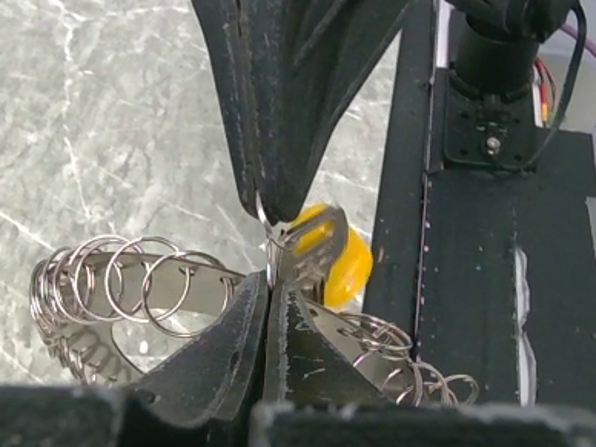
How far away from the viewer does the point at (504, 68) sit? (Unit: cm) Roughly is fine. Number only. 46
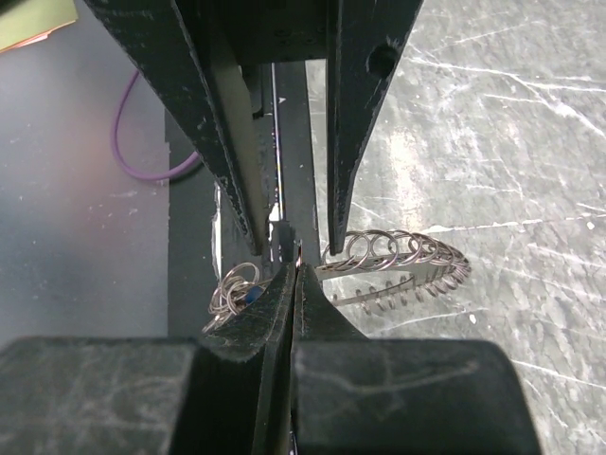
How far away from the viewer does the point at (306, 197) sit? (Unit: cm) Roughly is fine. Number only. 39
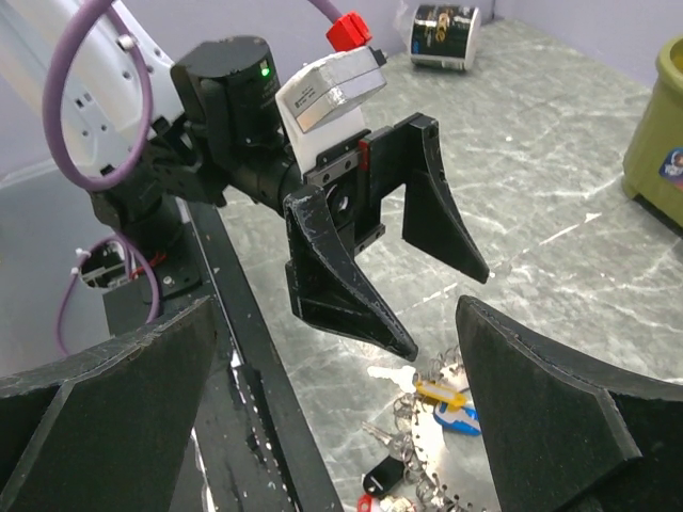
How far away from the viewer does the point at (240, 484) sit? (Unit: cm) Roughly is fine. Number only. 37
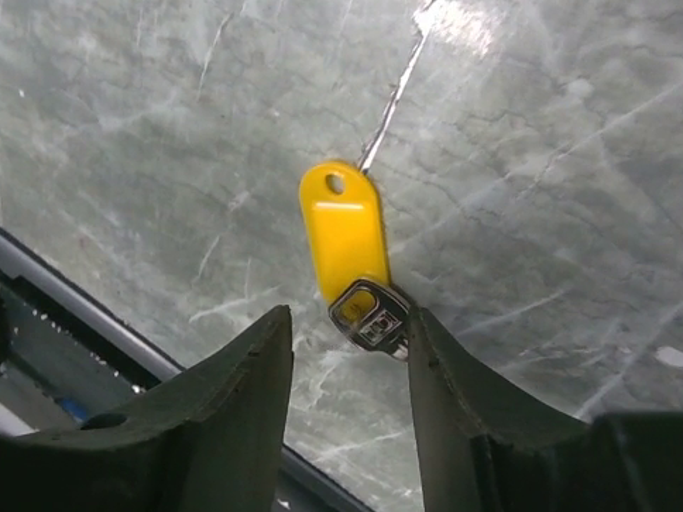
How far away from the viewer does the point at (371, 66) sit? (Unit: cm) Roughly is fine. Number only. 12
